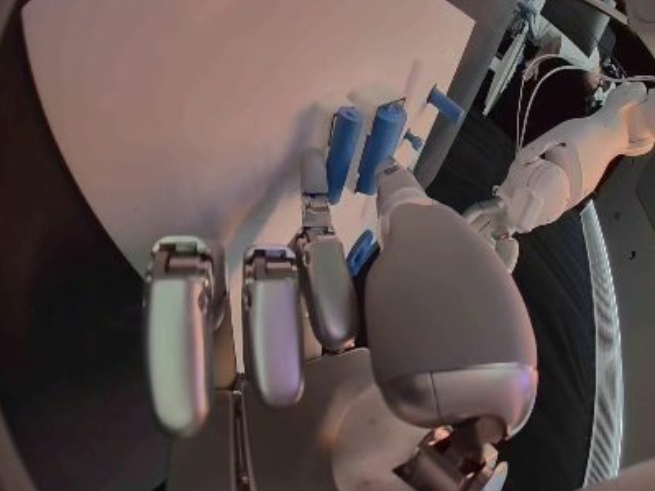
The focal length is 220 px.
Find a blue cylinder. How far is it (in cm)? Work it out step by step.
Position in the image: (383, 142)
Edges: (365, 143), (393, 153)
Size in pixels = √((393 − 365)² + (153 − 143)²) = 30 px
Actual size ≈ 2.1 cm
Distance = focal length × actual size / size in pixels = 220 × 2.1 / 30 = 15.4 cm
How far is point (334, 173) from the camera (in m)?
0.134
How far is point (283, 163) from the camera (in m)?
0.124
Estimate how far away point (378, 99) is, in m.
0.141
